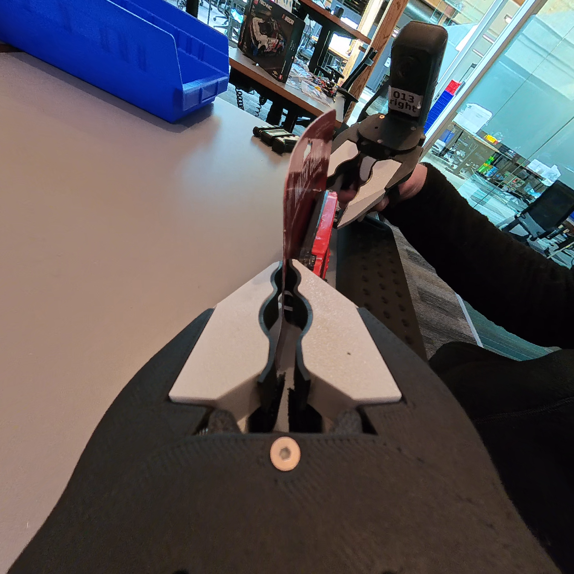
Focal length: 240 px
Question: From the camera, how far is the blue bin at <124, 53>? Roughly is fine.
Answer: Its depth is about 12 inches.

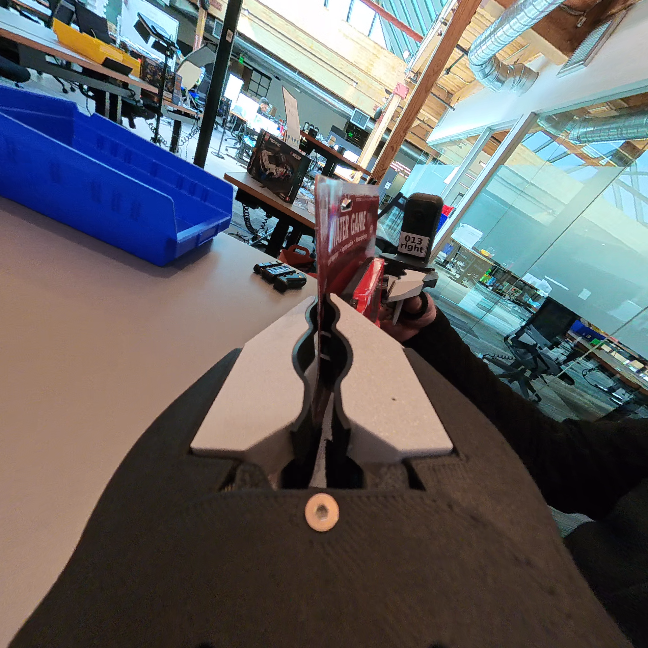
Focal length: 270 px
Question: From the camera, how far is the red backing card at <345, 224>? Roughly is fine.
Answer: Its depth is about 6 inches.

